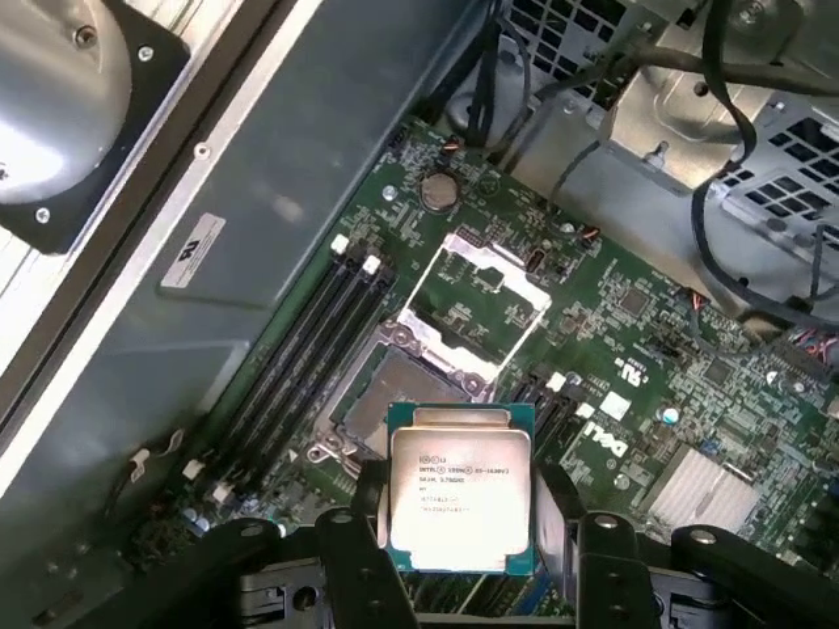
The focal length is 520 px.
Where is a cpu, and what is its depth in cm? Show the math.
Pixel: (460, 493)
Edge pixels: (456, 572), (458, 404)
Span in pixels = √((458 - 456)² + (572 - 404)²) = 168 px
Real span ≈ 5.0 cm
Distance = focal length × real span / span in pixels = 520 × 5.0 / 168 = 15.5 cm
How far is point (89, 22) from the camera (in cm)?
28.6
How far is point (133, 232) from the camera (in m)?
0.143
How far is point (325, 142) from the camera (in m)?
0.221
